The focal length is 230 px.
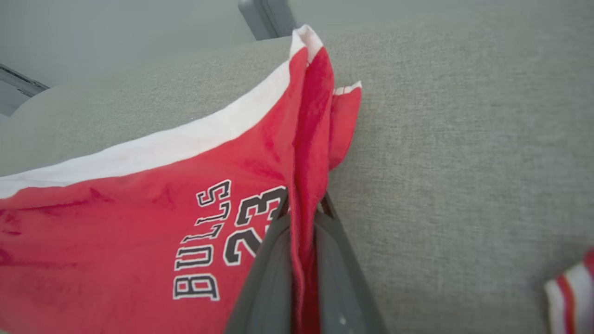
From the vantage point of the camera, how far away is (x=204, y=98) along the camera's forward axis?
0.203 meters

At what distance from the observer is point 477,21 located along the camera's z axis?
0.505 feet

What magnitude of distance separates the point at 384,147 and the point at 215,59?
0.654 ft

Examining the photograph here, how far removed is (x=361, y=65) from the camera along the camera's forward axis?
16.5 centimetres

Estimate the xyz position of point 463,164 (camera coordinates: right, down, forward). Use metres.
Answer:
(0.085, 0.000, 0.116)

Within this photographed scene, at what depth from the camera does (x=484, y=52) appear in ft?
0.456

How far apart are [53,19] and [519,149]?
3.219 ft

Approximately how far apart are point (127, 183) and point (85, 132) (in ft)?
0.512

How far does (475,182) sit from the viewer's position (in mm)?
111

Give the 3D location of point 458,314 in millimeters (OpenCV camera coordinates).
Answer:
(68, 63, 94)

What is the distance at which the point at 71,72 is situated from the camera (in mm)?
783

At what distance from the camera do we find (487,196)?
0.351 feet

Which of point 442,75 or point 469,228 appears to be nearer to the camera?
point 469,228

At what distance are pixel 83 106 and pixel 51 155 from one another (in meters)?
0.069

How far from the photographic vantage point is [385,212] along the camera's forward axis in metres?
0.118

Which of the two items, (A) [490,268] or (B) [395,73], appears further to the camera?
(B) [395,73]

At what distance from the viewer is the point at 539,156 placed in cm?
10.7

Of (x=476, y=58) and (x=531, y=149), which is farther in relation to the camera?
(x=476, y=58)

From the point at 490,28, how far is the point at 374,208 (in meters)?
0.147

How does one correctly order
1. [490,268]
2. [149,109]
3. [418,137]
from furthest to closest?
[149,109] > [418,137] > [490,268]

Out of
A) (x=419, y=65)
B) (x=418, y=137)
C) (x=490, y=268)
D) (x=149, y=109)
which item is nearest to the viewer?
(x=490, y=268)

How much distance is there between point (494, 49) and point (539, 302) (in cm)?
14.0

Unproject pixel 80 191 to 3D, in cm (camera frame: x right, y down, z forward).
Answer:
(-16.1, 1.9, 16.4)
